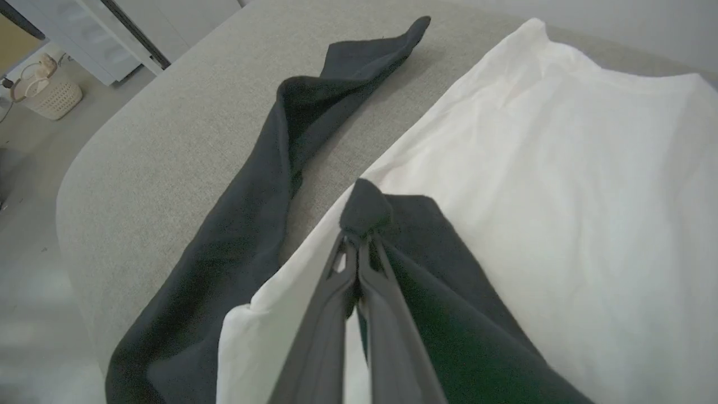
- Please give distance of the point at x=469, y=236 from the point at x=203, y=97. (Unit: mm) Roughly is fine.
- about 306 mm
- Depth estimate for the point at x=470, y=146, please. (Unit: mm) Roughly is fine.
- about 159 mm
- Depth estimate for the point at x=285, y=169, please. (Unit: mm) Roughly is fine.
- about 183 mm
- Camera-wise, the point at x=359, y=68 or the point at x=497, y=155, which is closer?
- the point at x=497, y=155
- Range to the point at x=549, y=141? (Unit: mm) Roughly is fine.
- about 143 mm
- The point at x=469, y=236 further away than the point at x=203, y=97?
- no
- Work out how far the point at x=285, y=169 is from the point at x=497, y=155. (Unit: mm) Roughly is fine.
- about 128 mm
